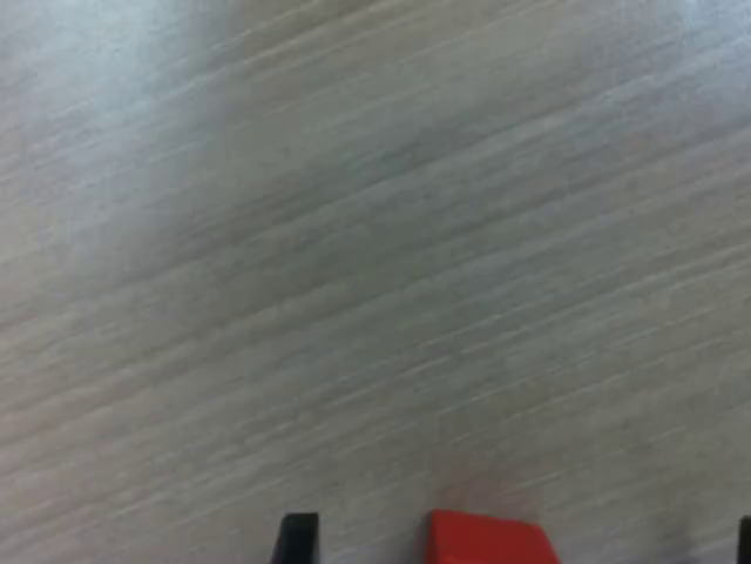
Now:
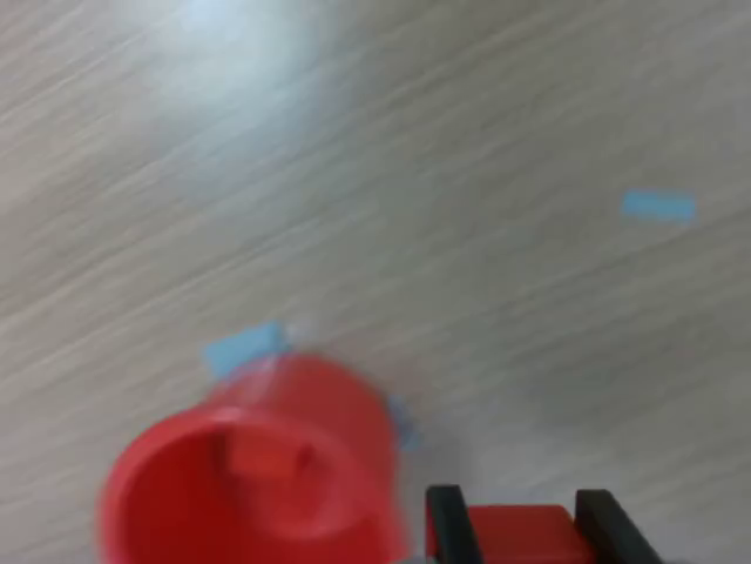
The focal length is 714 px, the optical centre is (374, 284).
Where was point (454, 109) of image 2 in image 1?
[194, 415]
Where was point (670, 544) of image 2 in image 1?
out of view
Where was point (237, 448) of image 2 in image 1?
out of view
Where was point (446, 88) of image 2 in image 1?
[184, 384]
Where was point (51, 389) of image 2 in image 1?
out of view
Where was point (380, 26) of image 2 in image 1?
[92, 290]
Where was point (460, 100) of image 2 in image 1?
[204, 402]
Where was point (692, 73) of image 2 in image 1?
[527, 398]
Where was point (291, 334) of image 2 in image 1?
out of view
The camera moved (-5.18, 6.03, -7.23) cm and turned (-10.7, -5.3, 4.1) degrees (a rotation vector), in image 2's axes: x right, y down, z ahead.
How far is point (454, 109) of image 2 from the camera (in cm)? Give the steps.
Same point in image 1: (194, 415)
Lens distortion: small
Corrected for the turn = (194, 415) rotated by (10.7, 5.3, -4.1) degrees = (270, 289)
Disparity in x = 270 - 454 = -184 px
Pixels from centre = 270 - 374 = -104 px
Depth = (focal length * move right - pixels from centre * move ahead) / disparity = (714 * (-5.18) - (-104) * (-7.23)) / (-184) = (-3698.52 - 751.92) / (-184) = -4450.44 / (-184) = 24.2 cm
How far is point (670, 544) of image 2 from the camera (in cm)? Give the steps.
Same point in image 1: out of view, so can't triangulate
Depth ~ 28.0 cm
